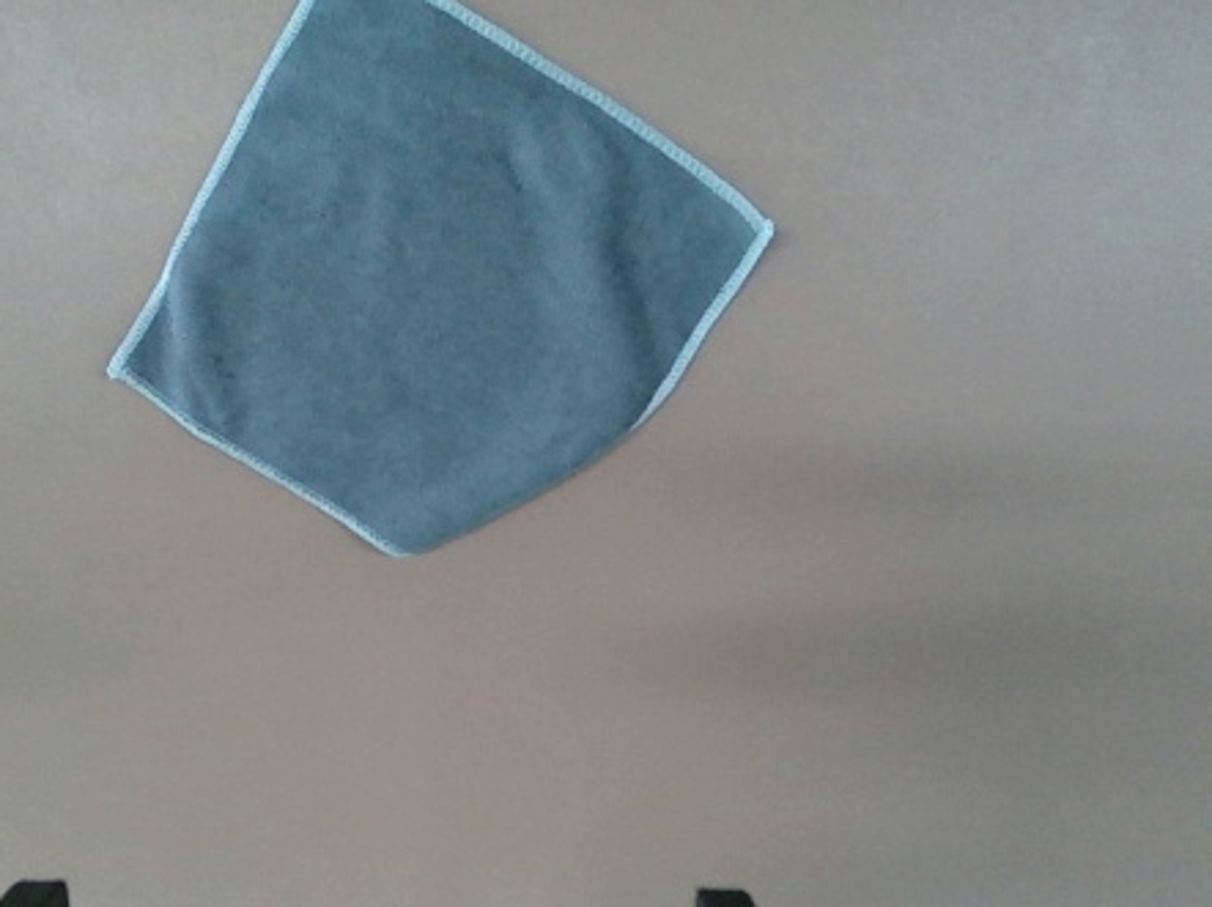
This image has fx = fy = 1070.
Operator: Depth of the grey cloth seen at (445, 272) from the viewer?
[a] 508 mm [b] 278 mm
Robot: [a] 508 mm
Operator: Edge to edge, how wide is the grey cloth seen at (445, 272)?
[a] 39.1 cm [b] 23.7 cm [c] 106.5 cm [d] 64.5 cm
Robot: [b] 23.7 cm
